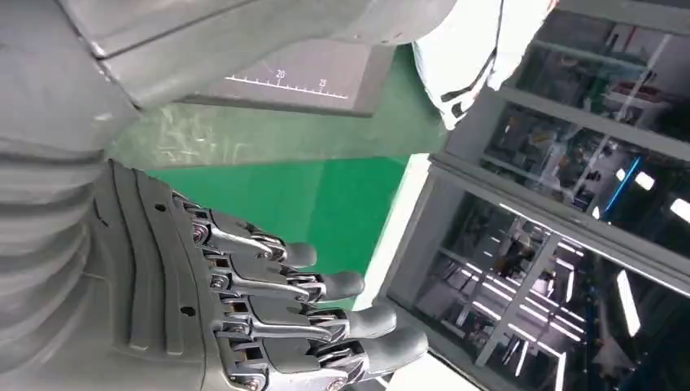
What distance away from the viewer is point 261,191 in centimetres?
40.5

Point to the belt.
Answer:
(318,199)
